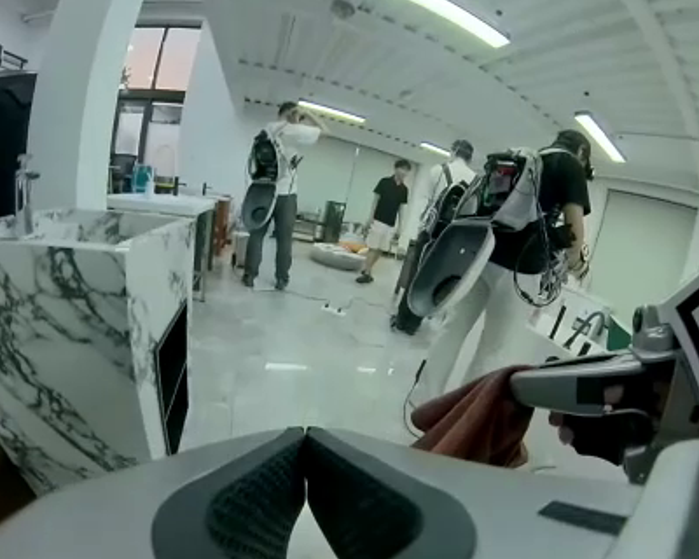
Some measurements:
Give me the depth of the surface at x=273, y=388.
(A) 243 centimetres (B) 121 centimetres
B
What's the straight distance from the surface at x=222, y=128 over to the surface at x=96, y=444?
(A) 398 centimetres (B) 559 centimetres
B
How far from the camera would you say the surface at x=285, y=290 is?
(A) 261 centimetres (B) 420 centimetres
A
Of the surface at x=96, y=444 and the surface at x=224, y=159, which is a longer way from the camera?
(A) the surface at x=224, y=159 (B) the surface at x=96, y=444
A
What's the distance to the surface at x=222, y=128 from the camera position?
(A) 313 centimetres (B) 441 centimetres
B
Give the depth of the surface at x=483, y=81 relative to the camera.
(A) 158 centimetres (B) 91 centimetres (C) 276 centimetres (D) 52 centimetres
C
